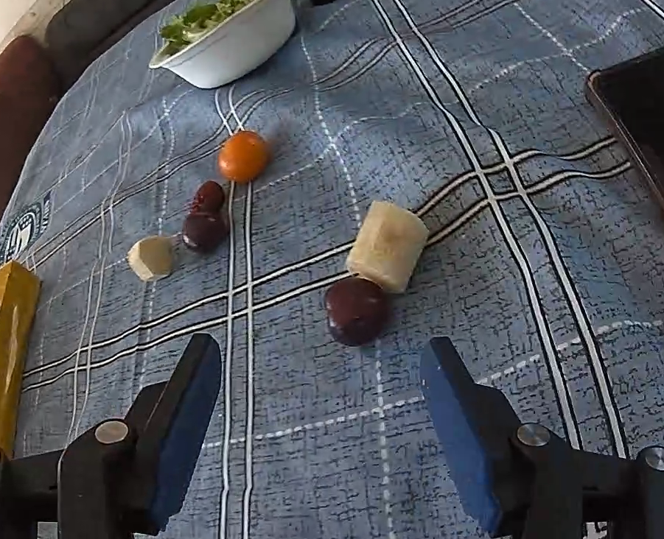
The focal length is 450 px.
sensor-to-checked blue tablecloth at pixel x=472, y=102 distance	23 cm
nearer to lens (the spot at pixel x=280, y=254 / the spot at pixel x=295, y=473)	the spot at pixel x=295, y=473
